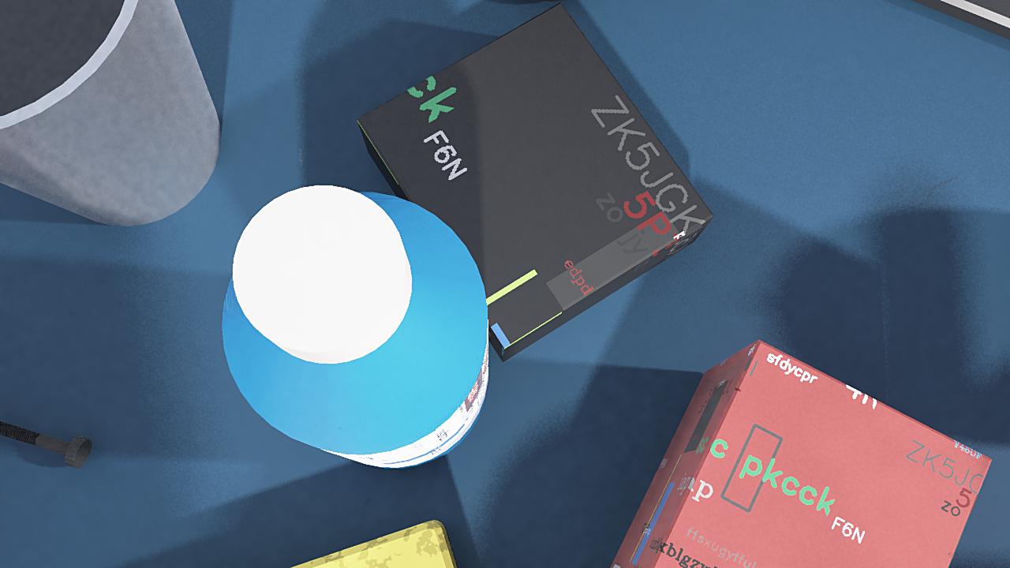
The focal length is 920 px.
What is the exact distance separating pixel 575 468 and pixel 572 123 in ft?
0.36

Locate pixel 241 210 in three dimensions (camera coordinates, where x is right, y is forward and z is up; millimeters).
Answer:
(-90, 314, 25)

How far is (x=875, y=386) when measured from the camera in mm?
304

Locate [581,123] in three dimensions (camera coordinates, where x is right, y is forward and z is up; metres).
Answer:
(0.024, 0.291, 0.051)

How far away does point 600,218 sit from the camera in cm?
28.4

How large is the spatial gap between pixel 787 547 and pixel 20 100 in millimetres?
269

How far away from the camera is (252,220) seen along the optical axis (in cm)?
16.2

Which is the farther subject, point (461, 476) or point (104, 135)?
point (461, 476)

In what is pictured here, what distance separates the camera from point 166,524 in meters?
0.29

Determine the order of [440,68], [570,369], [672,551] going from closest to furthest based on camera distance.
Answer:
1. [672,551]
2. [570,369]
3. [440,68]

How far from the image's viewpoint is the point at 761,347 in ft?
0.79

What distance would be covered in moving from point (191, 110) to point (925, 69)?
0.25 m

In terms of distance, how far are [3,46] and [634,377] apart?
0.736 feet

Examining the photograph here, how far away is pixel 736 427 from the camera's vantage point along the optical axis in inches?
9.33

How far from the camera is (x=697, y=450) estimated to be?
0.811 ft

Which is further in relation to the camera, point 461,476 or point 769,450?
point 461,476

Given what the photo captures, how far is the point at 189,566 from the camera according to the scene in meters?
0.29
